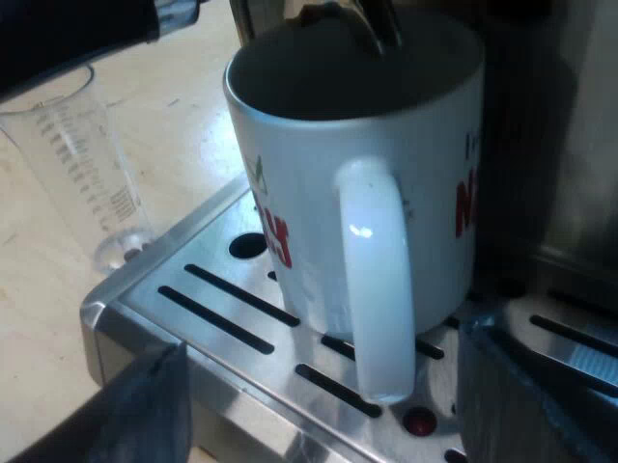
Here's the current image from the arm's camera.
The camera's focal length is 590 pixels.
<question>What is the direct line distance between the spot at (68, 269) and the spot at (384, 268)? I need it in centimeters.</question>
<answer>28 cm.</answer>
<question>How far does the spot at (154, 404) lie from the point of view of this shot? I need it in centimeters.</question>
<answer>10 cm.</answer>
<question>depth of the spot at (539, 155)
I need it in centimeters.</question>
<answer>21 cm.</answer>
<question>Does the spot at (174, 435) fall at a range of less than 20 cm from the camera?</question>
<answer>Yes.</answer>
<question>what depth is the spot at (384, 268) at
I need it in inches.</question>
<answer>6 in.</answer>
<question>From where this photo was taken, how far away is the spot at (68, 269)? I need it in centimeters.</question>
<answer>36 cm.</answer>
